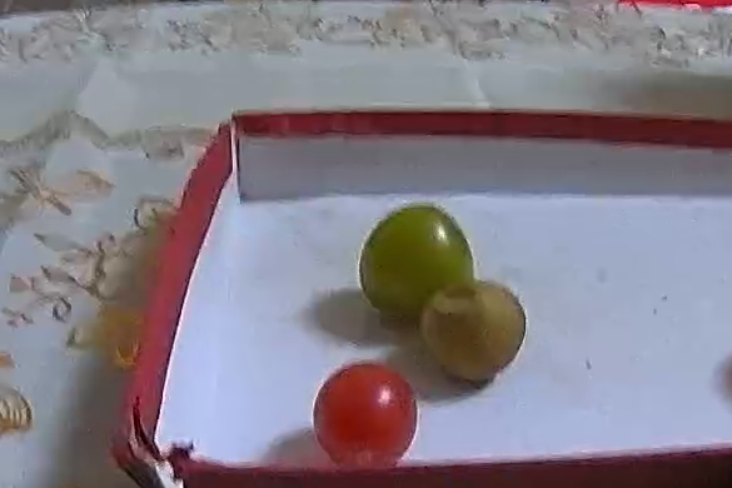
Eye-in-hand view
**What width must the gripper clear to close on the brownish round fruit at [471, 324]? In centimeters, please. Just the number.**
2.7

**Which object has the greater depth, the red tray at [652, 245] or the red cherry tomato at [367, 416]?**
red tray

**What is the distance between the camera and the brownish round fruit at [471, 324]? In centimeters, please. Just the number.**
25.0

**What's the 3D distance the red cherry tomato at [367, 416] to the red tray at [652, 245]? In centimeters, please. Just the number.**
15.8

